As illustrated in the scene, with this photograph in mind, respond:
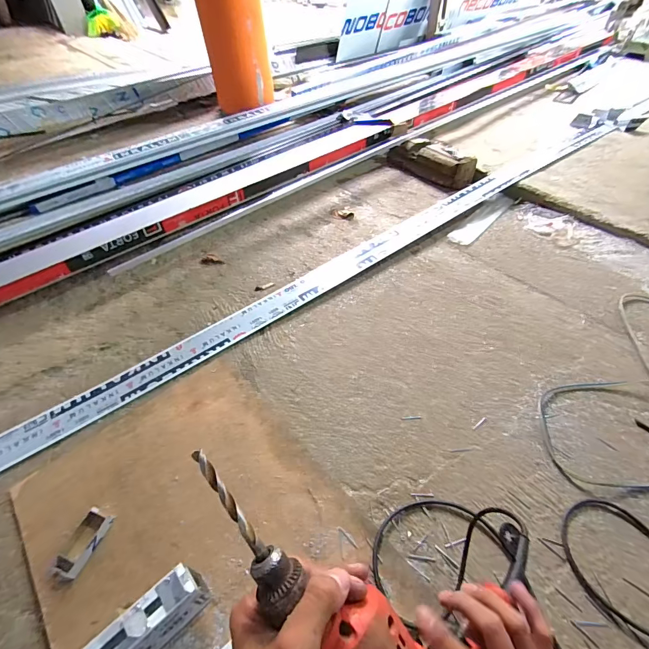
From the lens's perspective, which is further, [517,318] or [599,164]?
[599,164]

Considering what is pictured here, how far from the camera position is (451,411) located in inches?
25.93

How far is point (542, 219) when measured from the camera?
3.292ft

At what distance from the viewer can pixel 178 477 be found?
0.583 metres

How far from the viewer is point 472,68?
1696 millimetres

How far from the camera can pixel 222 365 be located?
73.5 cm

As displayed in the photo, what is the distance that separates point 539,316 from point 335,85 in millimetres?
1350

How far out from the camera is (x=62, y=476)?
59.9 centimetres

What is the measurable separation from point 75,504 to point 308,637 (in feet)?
1.709

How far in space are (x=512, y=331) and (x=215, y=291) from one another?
2.218ft

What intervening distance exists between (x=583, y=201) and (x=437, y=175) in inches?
15.91

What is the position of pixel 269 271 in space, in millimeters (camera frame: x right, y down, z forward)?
(-138, -133, 932)

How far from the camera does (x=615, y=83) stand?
58.78 inches

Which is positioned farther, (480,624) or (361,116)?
(361,116)

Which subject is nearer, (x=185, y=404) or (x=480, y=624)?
(x=480, y=624)

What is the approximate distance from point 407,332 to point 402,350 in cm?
4.8

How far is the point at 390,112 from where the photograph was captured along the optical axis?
4.348 ft

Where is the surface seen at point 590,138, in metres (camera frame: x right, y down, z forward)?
(0.896, -0.627, 1.239)

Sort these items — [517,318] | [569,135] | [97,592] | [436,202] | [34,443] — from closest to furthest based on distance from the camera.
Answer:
[97,592], [34,443], [517,318], [436,202], [569,135]

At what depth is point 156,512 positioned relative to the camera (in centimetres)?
55.4

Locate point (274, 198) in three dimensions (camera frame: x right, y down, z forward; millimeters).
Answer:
(-151, -383, 1124)

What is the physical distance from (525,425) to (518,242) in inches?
20.91

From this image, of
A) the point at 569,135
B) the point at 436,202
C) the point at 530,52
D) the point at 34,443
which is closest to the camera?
the point at 34,443
